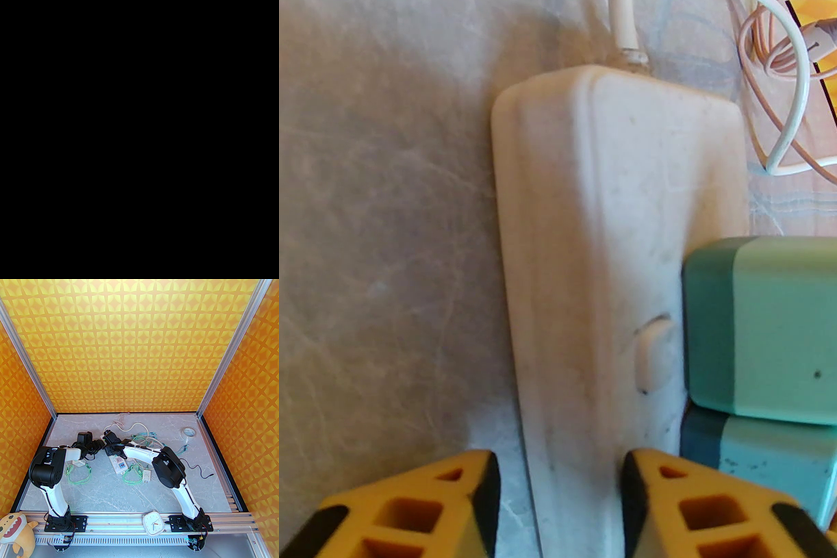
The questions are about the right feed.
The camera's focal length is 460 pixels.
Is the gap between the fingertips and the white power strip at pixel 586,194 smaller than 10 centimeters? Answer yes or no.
Yes
